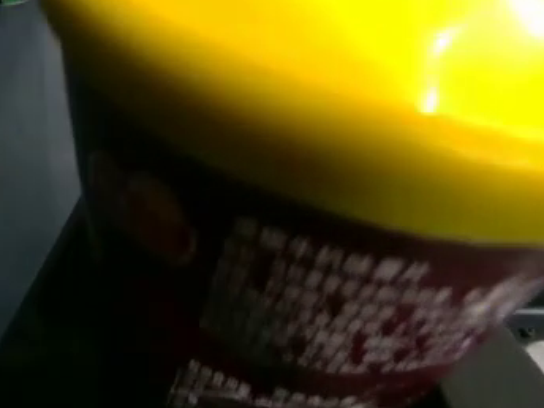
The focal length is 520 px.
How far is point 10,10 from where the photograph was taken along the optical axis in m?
0.35

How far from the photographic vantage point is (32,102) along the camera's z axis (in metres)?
0.30

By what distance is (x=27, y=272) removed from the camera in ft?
0.75

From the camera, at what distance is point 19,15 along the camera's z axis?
0.35 meters

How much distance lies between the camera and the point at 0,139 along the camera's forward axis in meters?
0.28

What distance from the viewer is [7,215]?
0.804 feet
